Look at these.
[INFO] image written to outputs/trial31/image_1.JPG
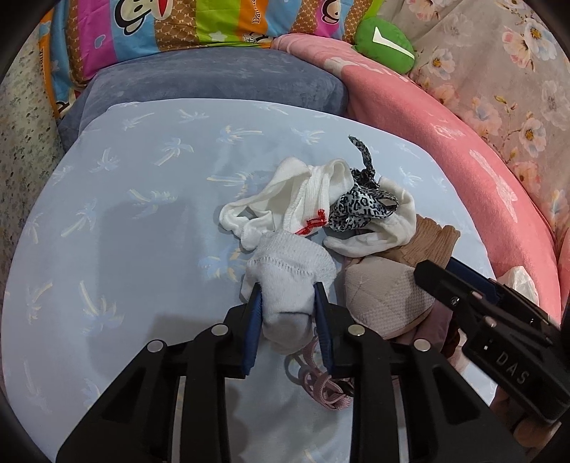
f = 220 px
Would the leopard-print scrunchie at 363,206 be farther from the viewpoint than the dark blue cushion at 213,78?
No.
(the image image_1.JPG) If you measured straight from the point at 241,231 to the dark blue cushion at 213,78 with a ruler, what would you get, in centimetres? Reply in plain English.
The segment joining the point at 241,231 and the dark blue cushion at 213,78 has a length of 40.4 centimeters.
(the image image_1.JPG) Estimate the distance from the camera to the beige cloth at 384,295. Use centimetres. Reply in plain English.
The estimated depth of the beige cloth at 384,295 from the camera is 13.1 centimeters.
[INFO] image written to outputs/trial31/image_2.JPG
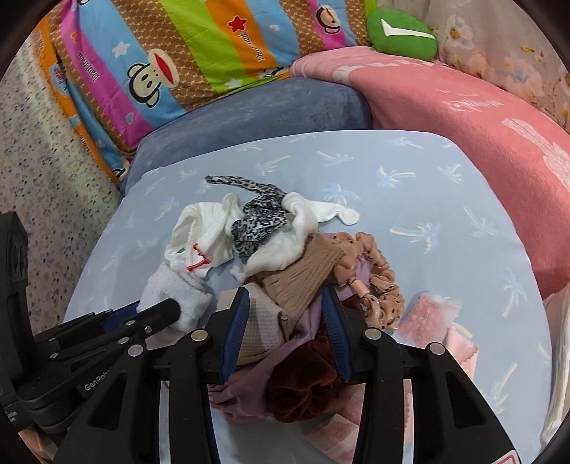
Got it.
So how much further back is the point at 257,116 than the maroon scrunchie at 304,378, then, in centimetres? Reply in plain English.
Along the depth axis, the point at 257,116 lies beyond the maroon scrunchie at 304,378 by 40.0 centimeters.
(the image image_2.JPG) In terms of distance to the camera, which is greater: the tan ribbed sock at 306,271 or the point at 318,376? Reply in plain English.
Between the tan ribbed sock at 306,271 and the point at 318,376, the greater distance from the camera belongs to the tan ribbed sock at 306,271.
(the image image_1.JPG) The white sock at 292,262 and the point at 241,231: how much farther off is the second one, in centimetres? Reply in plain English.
The point at 241,231 sits deeper in the scene than the white sock at 292,262, by 4.2 centimeters.
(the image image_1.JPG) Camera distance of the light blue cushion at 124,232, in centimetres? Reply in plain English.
The camera is separated from the light blue cushion at 124,232 by 14.6 centimeters.
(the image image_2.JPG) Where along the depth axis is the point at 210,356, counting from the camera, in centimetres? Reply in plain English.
The point at 210,356 sits 6.5 centimeters from the camera.
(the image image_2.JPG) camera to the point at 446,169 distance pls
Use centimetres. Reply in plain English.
The camera sees the point at 446,169 at a depth of 23.0 centimeters.
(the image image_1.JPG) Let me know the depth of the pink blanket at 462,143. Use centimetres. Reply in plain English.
The depth of the pink blanket at 462,143 is 42.2 centimeters.
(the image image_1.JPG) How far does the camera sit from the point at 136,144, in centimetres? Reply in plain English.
The distance from the camera to the point at 136,144 comes out to 20.3 centimeters.
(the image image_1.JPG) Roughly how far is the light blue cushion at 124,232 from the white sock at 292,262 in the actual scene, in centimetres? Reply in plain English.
distance from the light blue cushion at 124,232 to the white sock at 292,262 is roughly 14.4 centimeters
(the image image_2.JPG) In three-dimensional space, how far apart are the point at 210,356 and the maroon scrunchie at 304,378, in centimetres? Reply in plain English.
The estimated distance from the maroon scrunchie at 304,378 to the point at 210,356 is 5.3 centimeters.
